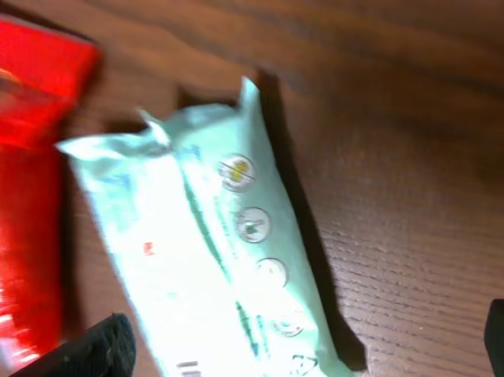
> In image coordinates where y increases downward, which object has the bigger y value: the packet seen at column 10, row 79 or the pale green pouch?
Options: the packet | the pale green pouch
the pale green pouch
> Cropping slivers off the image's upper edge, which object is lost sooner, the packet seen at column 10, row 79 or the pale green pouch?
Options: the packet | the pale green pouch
the packet
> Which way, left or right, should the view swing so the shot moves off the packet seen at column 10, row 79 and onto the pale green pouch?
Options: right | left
right
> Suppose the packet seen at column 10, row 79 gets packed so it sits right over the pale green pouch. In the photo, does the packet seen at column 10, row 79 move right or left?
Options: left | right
right
